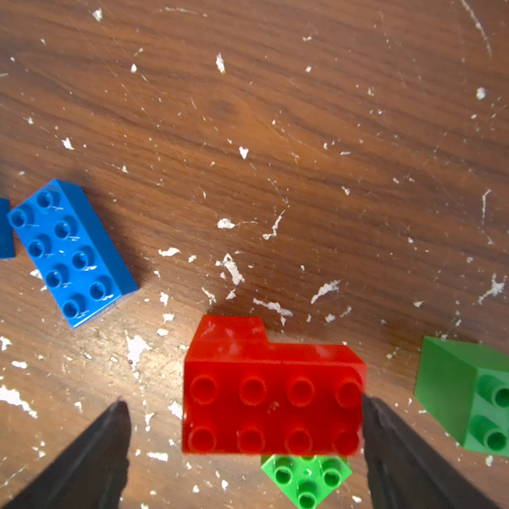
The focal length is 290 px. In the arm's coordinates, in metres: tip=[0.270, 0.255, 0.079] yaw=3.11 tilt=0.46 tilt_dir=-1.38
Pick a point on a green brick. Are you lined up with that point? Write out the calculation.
Green brick: pixel (305, 478)
Going straight down, the gripper lands at: (238, 419)
Offset right in the picture: about 0.029 m
Offset up in the picture: about -0.048 m
Picture right, in the arm's axes = (cos(yaw), sin(yaw)) = (cos(3.11), sin(3.11)) = (-1.000, 0.032)
Picture up, in the arm's axes = (-sin(yaw), cos(yaw)) = (-0.032, -1.000)
Move = offset right * picture right + offset up * picture up = 0.029 * (-1.000, 0.032) + (-0.048) * (-0.032, -1.000) = (-0.027, 0.049) m
Target = tip + move = (0.270, 0.255) + (-0.027, 0.049) = (0.243, 0.304) m
Distance to move = sqrt((-0.027)^2 + 0.049^2) = 0.056 m
Lined up (within 0.02 m)? 0.056 >= 0.02, so no
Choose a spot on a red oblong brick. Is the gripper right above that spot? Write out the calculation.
Red oblong brick: pixel (272, 409)
Going straight down, the gripper lands at: (238, 419)
Offset right in the picture: about 0.012 m
Offset up in the picture: about 0.004 m
Picture right, in the arm's axes = (cos(yaw), sin(yaw)) = (cos(3.11), sin(3.11)) = (-1.000, 0.032)
Picture up, in the arm's axes = (-sin(yaw), cos(yaw)) = (-0.032, -1.000)
Move = offset right * picture right + offset up * picture up = 0.012 * (-1.000, 0.032) + 0.004 * (-0.032, -1.000) = (-0.012, -0.004) m
Target = tip + move = (0.270, 0.255) + (-0.012, -0.004) = (0.258, 0.251) m
Distance to move = sqrt((-0.012)^2 + (-0.004)^2) = 0.013 m
Lined up (within 0.02 m)? 0.013 < 0.02, so yes
